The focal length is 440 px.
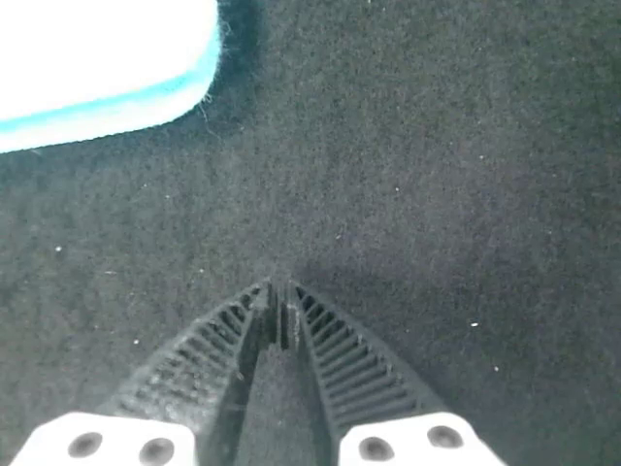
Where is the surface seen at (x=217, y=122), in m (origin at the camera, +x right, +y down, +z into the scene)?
(-0.035, -0.039, 0.156)

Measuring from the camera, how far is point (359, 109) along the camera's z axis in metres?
0.154

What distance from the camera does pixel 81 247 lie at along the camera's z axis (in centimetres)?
15.7

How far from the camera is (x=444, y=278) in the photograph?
0.148 metres

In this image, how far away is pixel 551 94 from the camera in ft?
0.493

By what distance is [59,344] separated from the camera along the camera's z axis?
15.5 cm

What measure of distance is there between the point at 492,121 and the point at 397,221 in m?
0.047

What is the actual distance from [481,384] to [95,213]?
146 millimetres

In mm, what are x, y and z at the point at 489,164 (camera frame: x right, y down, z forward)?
(59, -23, 149)

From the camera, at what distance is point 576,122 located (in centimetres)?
14.9

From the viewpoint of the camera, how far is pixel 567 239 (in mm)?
146

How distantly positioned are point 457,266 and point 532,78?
7.0 cm

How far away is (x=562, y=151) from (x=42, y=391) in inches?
7.80

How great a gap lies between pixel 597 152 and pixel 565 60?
0.034 metres

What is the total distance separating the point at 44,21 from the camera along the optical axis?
0.152 meters

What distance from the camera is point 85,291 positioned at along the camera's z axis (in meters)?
0.156

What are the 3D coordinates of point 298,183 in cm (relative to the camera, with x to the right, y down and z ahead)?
(-0.7, -1.7, 15.3)

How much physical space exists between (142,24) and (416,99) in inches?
3.82
